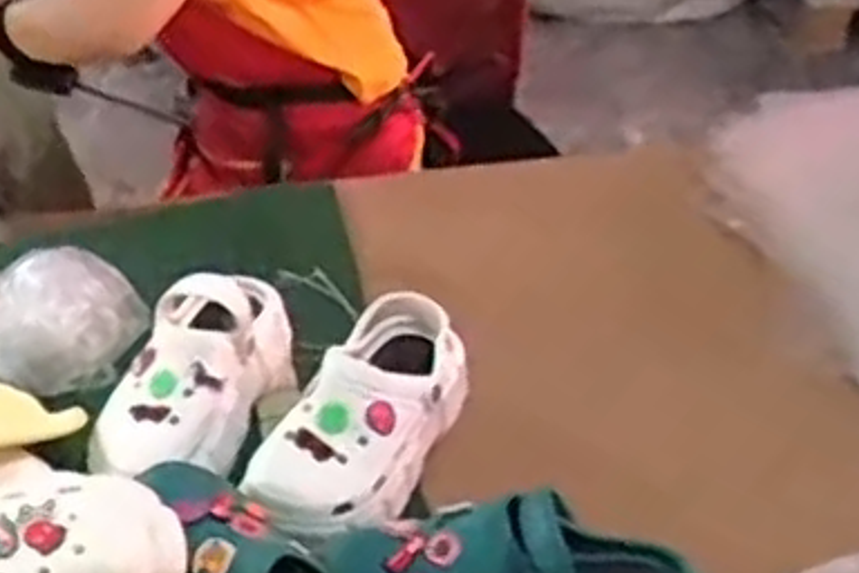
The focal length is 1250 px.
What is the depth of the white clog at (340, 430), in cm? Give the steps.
Endpoints: (447, 312), (286, 530)
True size ≈ 21.0 cm
Size in pixels = √((447 - 286)² + (530 - 312)²) = 271 px
Depth = focal length · true size / size in pixels = 1250 · 21.0 / 271 = 96.9 cm
